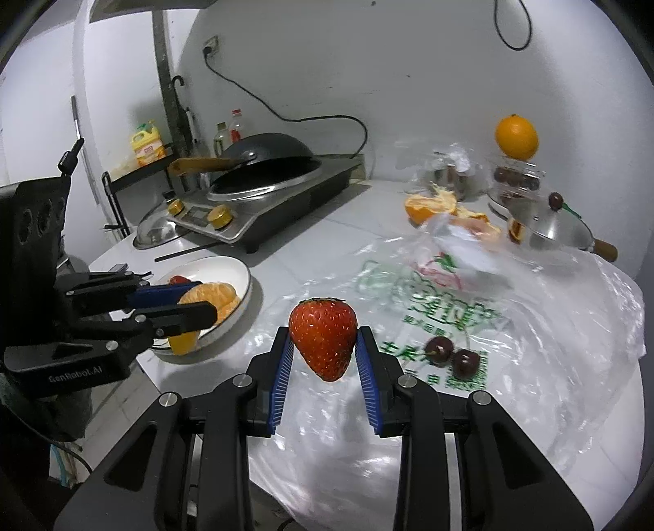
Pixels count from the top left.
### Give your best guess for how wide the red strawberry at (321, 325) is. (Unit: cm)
2.9 cm

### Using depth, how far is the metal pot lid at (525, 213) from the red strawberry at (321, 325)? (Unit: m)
0.377 m

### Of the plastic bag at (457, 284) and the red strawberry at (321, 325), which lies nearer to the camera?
the red strawberry

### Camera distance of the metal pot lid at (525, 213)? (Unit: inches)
11.3 in

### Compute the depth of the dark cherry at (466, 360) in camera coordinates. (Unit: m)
0.183 m

